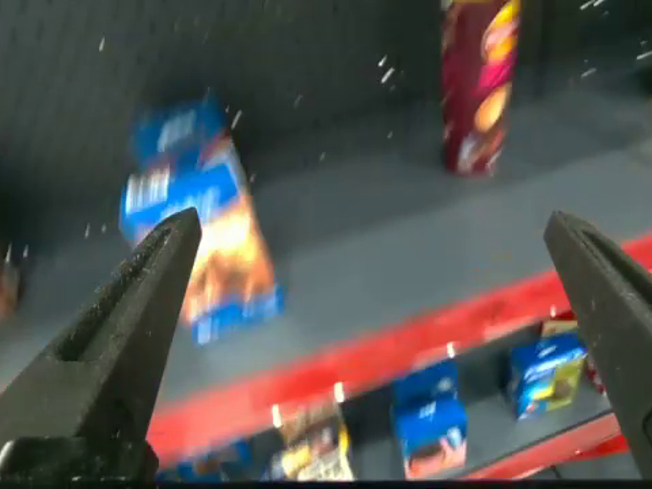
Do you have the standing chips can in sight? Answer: yes
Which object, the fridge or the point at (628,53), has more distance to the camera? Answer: I don't see a fridge.
